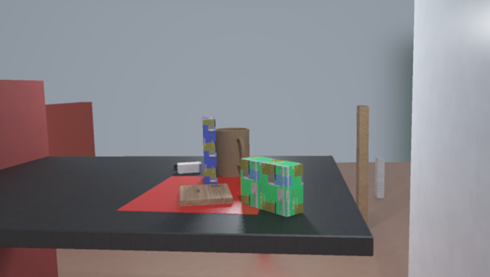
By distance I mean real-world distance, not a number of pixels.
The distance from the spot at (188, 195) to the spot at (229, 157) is 225 mm.
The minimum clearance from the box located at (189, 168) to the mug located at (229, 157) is 39 mm.
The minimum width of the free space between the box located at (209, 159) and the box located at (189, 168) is 58 mm.
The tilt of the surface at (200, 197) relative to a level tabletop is 2 degrees.
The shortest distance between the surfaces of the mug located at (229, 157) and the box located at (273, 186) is 187 mm.
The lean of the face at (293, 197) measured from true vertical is 0 degrees.
